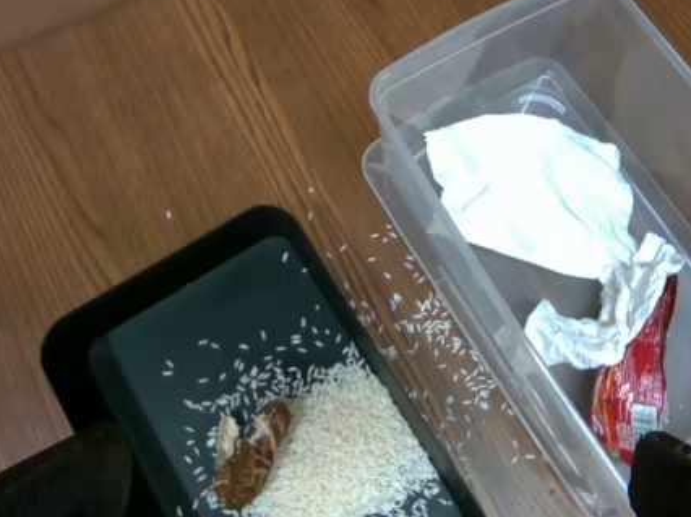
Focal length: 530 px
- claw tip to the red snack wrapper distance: 30.3 centimeters
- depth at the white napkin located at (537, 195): 39.1 centimeters
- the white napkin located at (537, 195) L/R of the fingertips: right
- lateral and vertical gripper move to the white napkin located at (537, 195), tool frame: right: 11.5 centimeters, down: 5.2 centimeters
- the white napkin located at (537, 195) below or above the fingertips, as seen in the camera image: above
